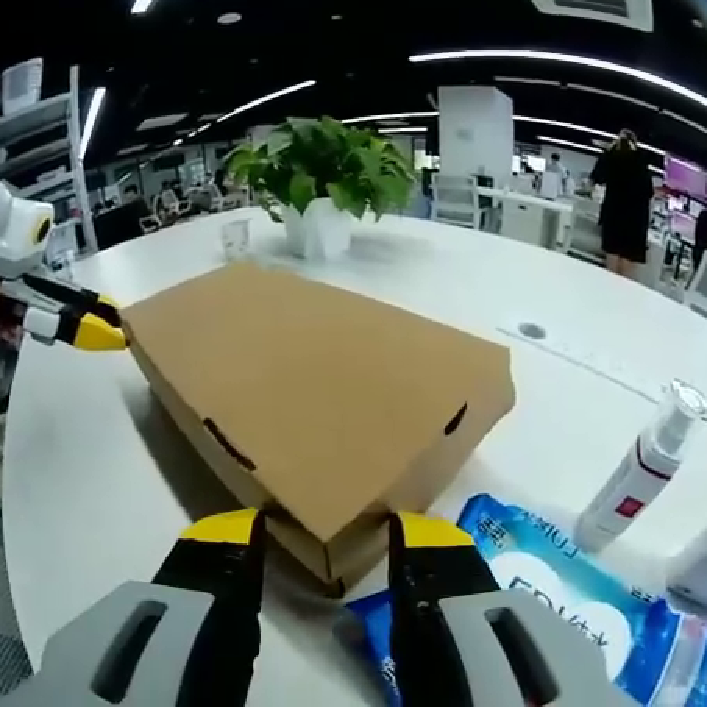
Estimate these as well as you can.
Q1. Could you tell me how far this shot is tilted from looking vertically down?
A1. 58°

